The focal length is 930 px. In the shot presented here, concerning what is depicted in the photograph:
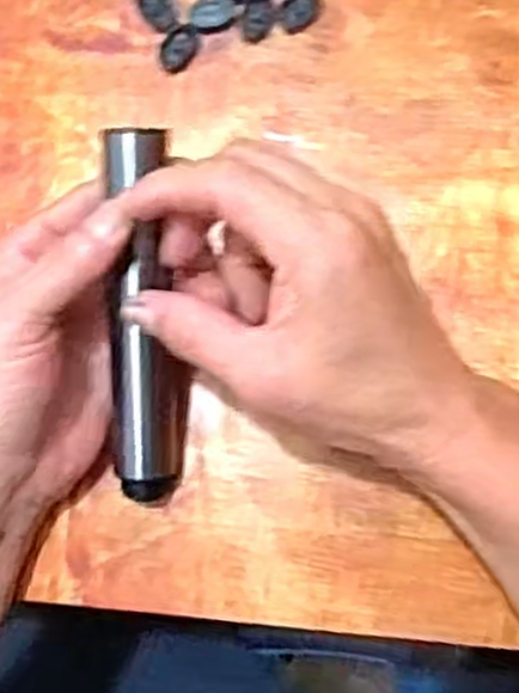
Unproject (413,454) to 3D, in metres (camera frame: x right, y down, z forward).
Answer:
(0.054, 0.038, 0.329)

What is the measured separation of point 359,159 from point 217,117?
6.7cm

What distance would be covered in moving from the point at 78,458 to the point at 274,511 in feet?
0.283

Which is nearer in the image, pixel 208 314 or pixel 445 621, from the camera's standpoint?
pixel 208 314

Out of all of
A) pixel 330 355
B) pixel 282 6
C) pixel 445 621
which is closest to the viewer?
pixel 330 355

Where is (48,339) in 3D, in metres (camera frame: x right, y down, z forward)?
(-0.079, -0.002, 0.347)

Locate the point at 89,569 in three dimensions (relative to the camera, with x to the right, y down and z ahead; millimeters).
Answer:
(-74, 96, 402)

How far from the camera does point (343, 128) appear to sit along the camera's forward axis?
0.417m

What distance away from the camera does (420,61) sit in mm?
418

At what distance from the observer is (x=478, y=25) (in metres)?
0.418

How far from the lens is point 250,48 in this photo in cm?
42.7

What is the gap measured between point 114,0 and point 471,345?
9.04 inches

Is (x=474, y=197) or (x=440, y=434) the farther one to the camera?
(x=474, y=197)

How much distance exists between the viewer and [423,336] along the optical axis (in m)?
0.331

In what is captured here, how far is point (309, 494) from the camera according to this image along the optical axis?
0.399 metres

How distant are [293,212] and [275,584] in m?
0.171

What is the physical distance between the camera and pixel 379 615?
39.1 centimetres

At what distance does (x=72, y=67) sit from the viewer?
433 millimetres

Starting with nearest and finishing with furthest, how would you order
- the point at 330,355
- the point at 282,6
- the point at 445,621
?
the point at 330,355, the point at 445,621, the point at 282,6

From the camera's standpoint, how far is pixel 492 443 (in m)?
0.337

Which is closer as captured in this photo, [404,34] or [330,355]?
[330,355]

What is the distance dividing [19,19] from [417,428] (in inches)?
10.81

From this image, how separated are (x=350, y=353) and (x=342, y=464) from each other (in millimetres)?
97
